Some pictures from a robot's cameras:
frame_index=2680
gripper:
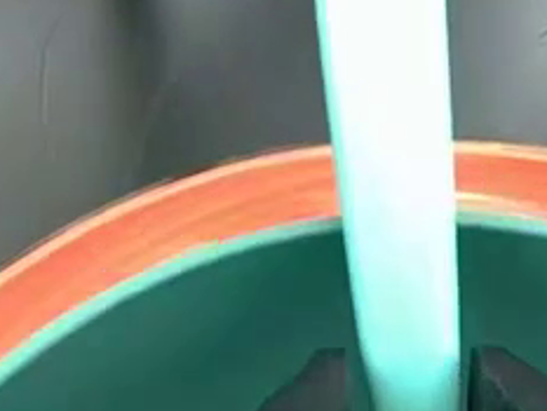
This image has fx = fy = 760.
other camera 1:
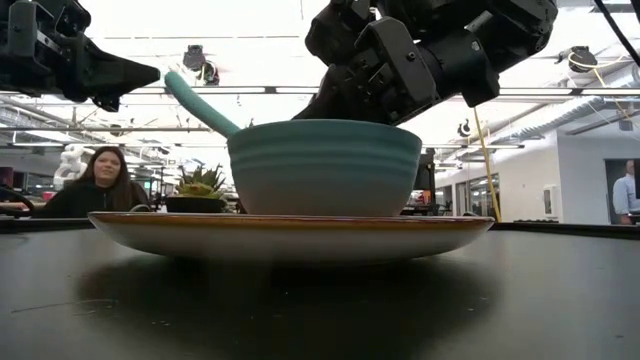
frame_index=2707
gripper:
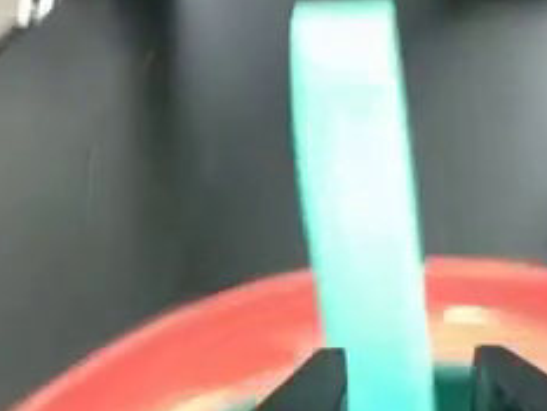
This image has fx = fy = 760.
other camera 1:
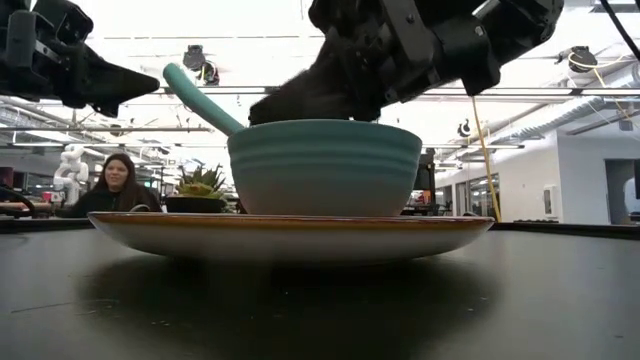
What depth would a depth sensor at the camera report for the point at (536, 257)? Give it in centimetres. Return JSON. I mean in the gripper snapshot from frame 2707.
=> {"estimate_cm": 25.2}
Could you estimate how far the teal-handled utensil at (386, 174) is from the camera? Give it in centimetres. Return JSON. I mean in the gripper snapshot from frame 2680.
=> {"estimate_cm": 9.3}
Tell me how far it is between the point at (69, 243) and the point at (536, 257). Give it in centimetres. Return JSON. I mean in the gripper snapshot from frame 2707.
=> {"estimate_cm": 16.2}
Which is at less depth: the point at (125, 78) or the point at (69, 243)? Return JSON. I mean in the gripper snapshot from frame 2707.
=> {"estimate": "point at (69, 243)"}
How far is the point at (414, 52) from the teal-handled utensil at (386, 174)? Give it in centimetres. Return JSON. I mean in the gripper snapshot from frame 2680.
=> {"estimate_cm": 1.5}
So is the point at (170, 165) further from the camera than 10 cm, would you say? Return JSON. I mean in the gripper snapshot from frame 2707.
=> {"estimate": true}
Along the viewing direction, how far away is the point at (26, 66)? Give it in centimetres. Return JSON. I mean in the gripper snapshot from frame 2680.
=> {"estimate_cm": 28.4}
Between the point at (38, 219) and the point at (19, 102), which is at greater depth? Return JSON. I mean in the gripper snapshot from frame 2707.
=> {"estimate": "point at (19, 102)"}
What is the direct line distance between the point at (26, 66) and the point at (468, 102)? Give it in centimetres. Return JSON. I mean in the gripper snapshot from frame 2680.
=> {"estimate_cm": 15.7}
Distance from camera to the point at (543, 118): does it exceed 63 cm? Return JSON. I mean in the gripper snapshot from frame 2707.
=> {"estimate": false}
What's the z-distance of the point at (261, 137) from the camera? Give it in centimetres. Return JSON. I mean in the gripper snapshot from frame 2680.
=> {"estimate_cm": 24.8}
